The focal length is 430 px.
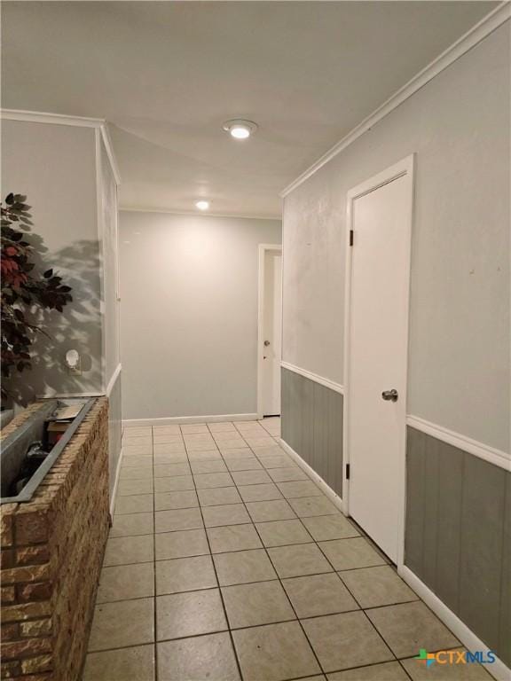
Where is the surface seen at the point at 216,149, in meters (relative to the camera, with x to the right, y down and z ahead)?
(-0.27, -1.35, 3.04)

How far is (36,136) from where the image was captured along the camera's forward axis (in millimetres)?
2480

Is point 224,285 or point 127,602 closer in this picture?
point 127,602

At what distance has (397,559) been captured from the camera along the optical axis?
7.54 feet

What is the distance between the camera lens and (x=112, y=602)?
6.72ft

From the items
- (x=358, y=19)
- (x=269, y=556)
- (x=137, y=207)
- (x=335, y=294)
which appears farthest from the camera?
(x=137, y=207)

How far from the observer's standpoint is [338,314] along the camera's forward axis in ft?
9.93

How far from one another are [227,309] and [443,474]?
363cm

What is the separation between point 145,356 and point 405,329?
348 cm

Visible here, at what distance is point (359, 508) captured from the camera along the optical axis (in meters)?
2.73

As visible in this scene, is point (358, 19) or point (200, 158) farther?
point (200, 158)

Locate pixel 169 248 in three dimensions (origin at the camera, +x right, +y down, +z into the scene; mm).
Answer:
(-1005, -1067, 5000)

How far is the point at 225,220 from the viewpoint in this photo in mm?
5152

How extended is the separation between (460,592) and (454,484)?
451mm

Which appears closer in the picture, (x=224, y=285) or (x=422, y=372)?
(x=422, y=372)

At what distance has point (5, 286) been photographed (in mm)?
2125

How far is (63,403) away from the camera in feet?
8.27

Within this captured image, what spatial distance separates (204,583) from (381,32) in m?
2.63

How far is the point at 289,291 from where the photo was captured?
13.3 ft

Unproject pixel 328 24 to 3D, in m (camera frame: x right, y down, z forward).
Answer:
(0.28, -1.23, 1.67)

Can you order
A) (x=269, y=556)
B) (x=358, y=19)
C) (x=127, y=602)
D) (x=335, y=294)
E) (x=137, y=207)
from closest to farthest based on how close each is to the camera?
(x=358, y=19) → (x=127, y=602) → (x=269, y=556) → (x=335, y=294) → (x=137, y=207)

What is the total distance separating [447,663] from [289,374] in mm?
2567

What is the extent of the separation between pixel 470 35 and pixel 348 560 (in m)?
2.55
